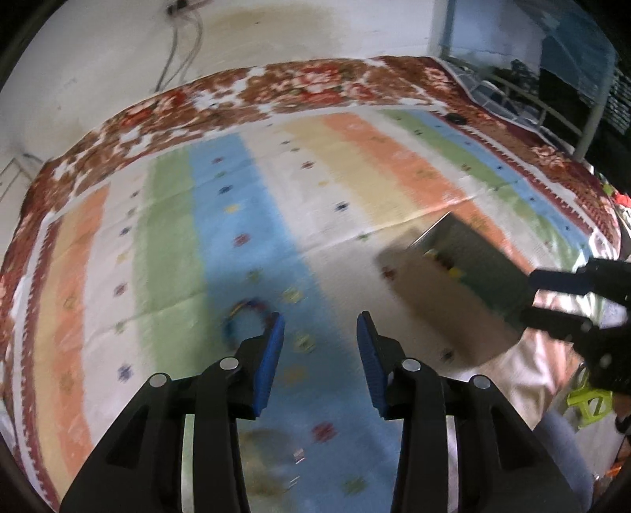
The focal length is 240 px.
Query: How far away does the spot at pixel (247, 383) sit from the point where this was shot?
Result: It's 7.0 cm away.
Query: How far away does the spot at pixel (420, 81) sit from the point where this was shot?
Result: It's 74.0 cm away.
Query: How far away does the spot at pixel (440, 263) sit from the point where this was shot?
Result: It's 28.4 cm away.
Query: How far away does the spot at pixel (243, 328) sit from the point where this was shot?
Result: It's 23.1 cm away.
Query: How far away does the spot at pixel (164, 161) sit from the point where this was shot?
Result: It's 42.5 cm away.
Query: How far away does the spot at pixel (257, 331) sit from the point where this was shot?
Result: It's 23.0 cm away.
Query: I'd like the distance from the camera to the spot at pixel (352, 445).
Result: 16.2 cm from the camera.
